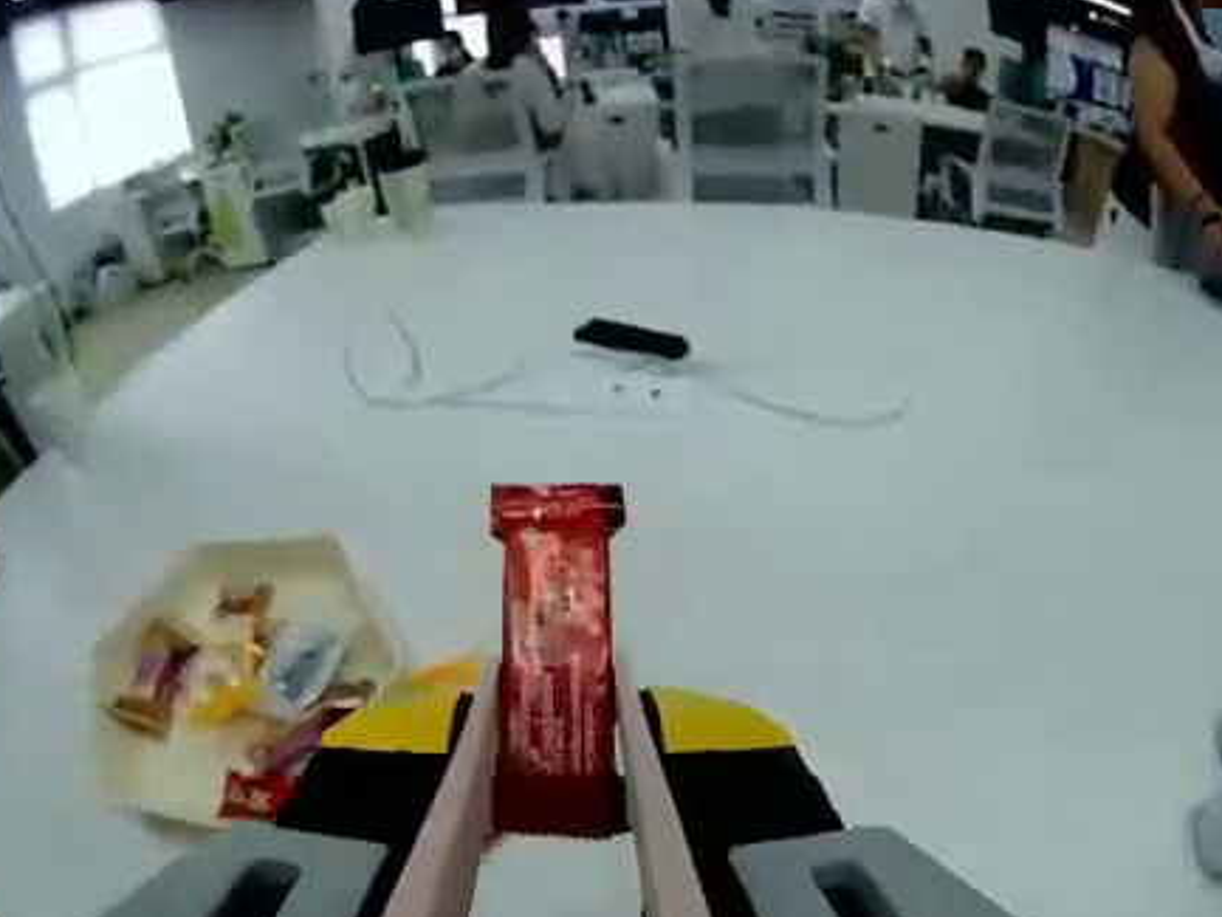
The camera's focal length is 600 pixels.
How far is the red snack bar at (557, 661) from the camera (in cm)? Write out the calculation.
Actual size ≈ 2.4 cm
Opposite edges: (503, 661), (611, 661)
Size in the image = 611 - 503 = 108 px
Distance from the camera = focal length · actual size / size in the image = 600 · 2.4 / 108 = 13.3 cm
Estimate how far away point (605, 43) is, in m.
5.115
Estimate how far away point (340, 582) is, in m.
0.349
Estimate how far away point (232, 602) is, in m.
0.339
